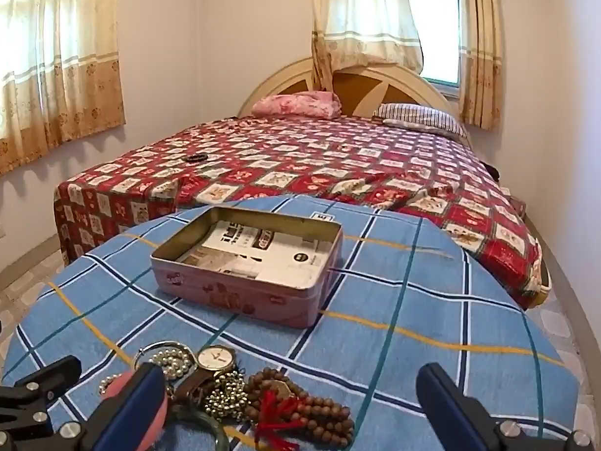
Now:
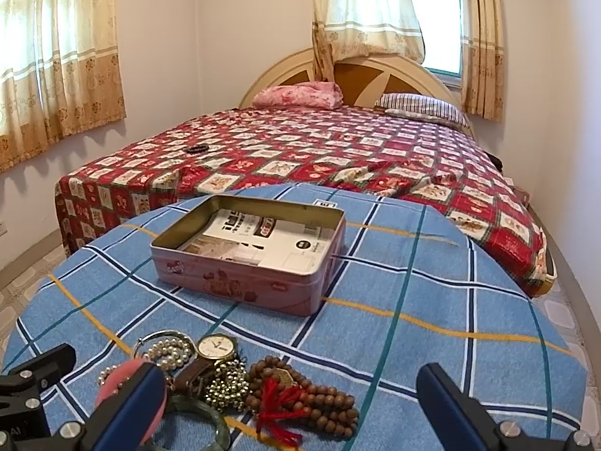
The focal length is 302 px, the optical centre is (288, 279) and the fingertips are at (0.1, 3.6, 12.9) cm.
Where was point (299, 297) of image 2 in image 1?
[297, 310]
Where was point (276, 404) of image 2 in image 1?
[274, 414]
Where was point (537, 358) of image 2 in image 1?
[530, 370]
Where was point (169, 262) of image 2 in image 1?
[168, 273]
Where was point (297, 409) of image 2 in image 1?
[294, 420]
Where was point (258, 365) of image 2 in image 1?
[257, 376]
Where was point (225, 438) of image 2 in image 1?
[224, 448]
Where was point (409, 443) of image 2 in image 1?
out of view
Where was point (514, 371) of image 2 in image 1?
[507, 383]
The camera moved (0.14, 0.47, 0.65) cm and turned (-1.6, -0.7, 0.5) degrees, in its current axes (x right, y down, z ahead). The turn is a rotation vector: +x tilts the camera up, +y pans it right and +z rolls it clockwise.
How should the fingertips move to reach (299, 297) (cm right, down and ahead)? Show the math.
Match in image 1: (297, 310)
Lens distortion: small
Corrected for the turn = (297, 310) rotated by (1.6, 0.7, -0.5) degrees = (301, 301)
Disparity in y = 301 - 297 = 4 px, too small to triangulate
Estimated depth ~ 27.6 cm
Right of the camera = (x - centre x) * depth / focal length = (299 - 288) * 27.6 / 302 = 1.0 cm
Down from the camera = (y - centre y) * depth / focal length = (297 - 279) * 27.6 / 302 = 1.6 cm
From the fingertips = (right, down, depth) - fingertips = (1.0, 1.6, 27.6) - (0.1, 3.6, 12.9) = (0.9, -2.0, 14.7) cm
Between the fingers? no
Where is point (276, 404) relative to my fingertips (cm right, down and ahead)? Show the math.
Match in image 1: (274, 414)
Lens distortion: small
Corrected for the turn = (274, 414) rotated by (1.6, 0.7, -0.5) degrees = (279, 404)
Disparity in x = 279 - 276 = 3 px, too small to triangulate
Estimated depth ~ 18.2 cm
Right of the camera ~ -0.7 cm
Down from the camera ~ 8.0 cm
From the fingertips = (right, down, depth) - fingertips = (-0.7, 8.0, 18.2) - (0.1, 3.6, 12.9) = (-0.8, 4.4, 5.3) cm
Between the fingers? no
